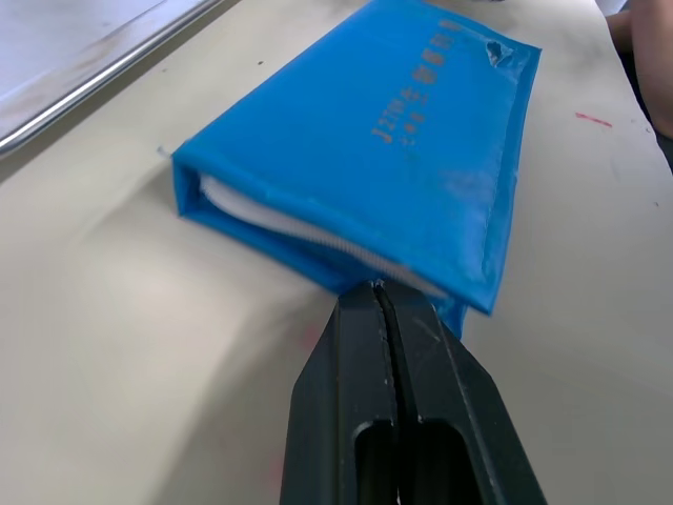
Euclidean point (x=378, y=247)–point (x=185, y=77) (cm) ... 11.1
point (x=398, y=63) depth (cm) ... 15.0
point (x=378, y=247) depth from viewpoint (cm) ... 8.8
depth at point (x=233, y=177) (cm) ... 9.4
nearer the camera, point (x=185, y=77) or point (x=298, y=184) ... point (x=298, y=184)
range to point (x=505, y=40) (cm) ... 18.9
